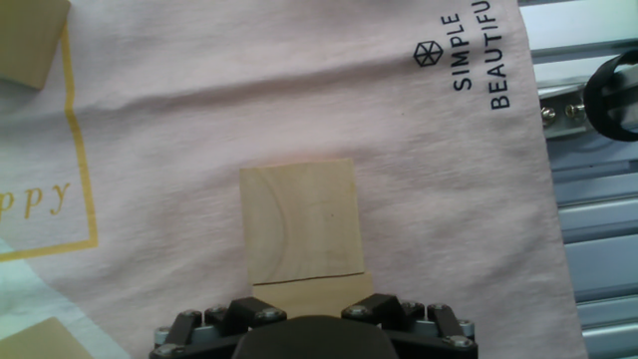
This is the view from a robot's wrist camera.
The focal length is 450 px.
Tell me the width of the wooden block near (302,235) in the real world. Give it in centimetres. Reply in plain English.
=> The wooden block near (302,235) measures 5.9cm across.
